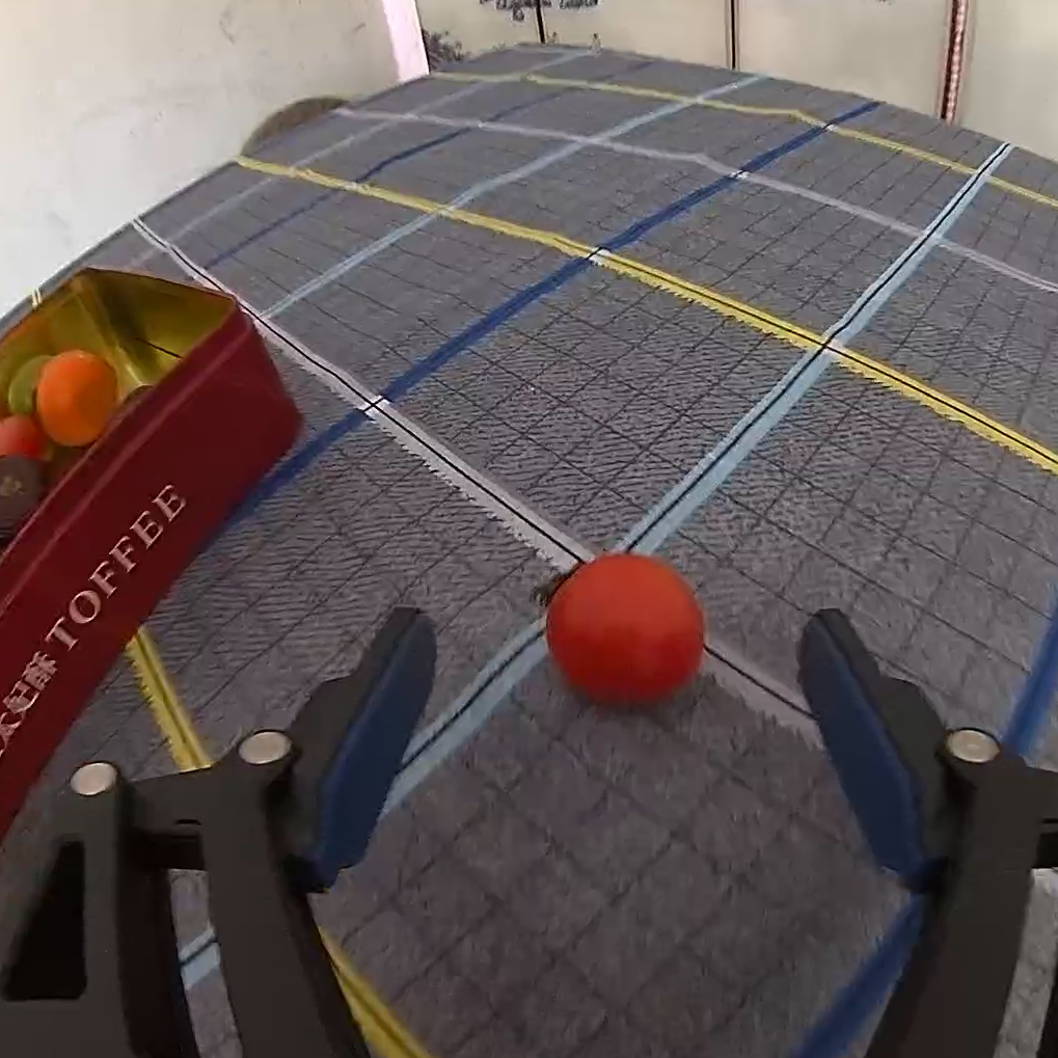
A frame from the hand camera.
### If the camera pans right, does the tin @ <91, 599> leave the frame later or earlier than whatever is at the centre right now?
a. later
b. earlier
b

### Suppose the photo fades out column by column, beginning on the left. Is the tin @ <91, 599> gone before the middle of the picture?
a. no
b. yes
b

